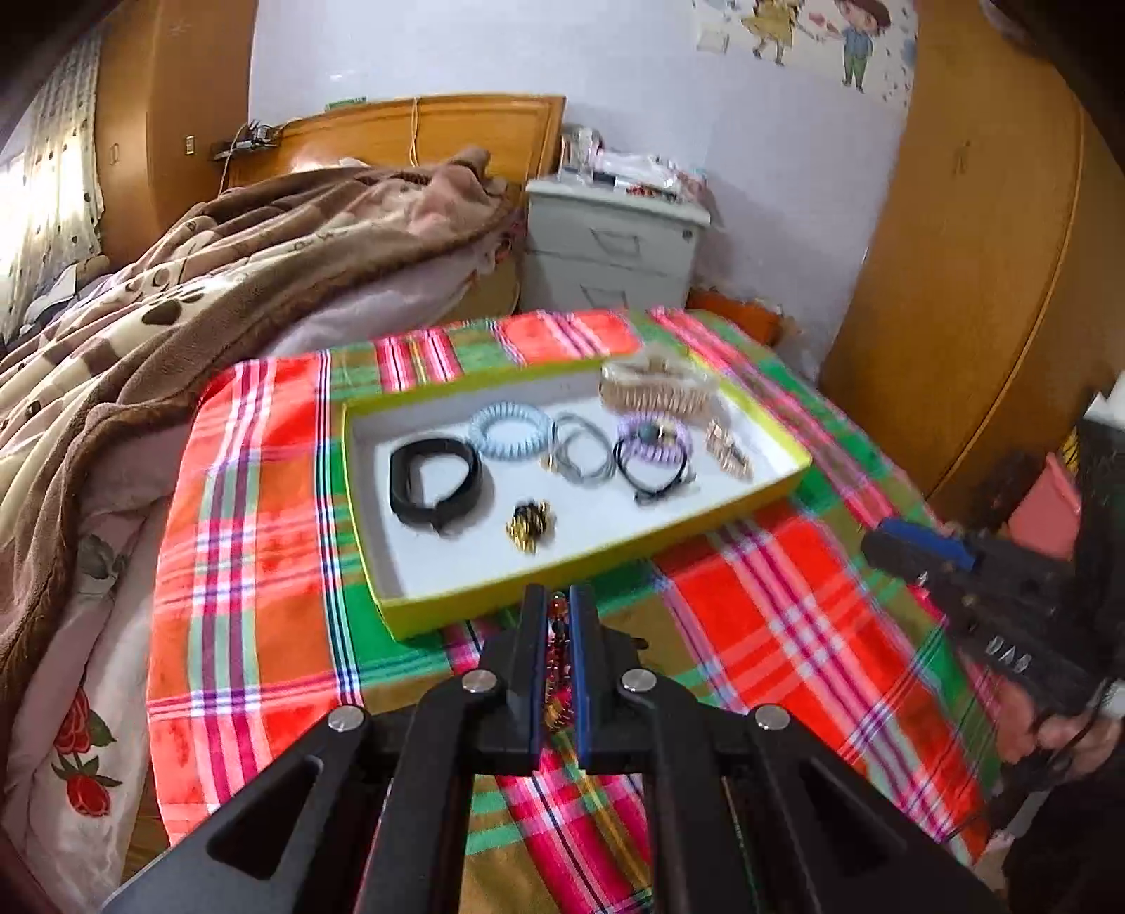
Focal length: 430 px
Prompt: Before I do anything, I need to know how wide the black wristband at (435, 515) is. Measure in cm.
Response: Around 5.1 centimetres.

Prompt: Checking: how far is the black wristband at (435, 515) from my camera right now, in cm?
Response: Around 21.8 centimetres.

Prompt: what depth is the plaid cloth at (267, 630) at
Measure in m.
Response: Around 0.169 metres.

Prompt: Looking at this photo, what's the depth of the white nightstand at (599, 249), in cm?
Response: Around 84.8 centimetres.

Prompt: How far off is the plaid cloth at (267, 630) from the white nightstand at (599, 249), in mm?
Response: Around 927 millimetres.

